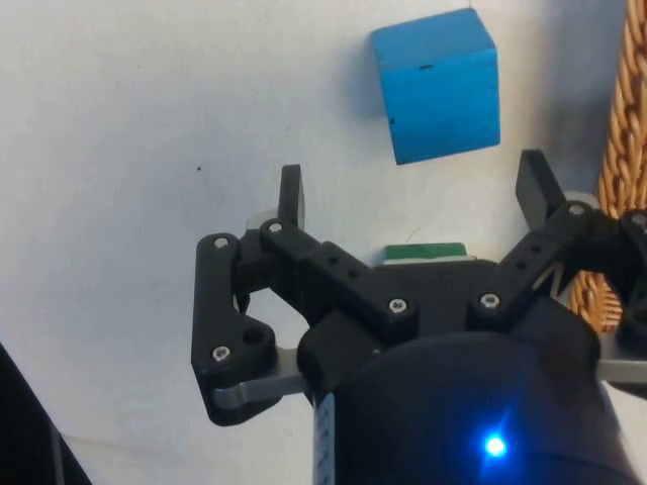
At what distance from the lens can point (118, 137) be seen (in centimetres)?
34.4

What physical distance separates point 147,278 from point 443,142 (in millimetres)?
227

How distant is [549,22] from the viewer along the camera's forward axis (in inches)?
11.94

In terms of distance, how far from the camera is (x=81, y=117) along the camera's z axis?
0.335 metres

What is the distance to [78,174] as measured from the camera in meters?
0.360

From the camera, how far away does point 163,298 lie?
1.411ft

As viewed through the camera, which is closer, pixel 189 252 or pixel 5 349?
pixel 189 252

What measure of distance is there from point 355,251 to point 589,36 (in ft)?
0.591

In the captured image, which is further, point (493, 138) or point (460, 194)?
point (460, 194)

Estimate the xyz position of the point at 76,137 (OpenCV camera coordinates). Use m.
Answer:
(-0.138, -0.064, 0.344)

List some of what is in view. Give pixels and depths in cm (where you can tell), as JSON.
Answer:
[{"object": "blue block", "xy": [436, 87], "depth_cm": 27.2}, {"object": "green block", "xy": [424, 252]}]

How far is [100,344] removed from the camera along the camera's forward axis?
1.514 feet

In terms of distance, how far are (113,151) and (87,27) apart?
0.231 feet

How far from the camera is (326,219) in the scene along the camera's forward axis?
38.4 cm

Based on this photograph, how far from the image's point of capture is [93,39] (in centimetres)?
30.7

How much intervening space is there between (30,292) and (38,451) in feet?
0.620

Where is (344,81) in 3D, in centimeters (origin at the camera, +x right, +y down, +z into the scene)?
(1.0, -9.0, 32.2)

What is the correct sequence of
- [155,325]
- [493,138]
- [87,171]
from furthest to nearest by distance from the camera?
[155,325], [87,171], [493,138]
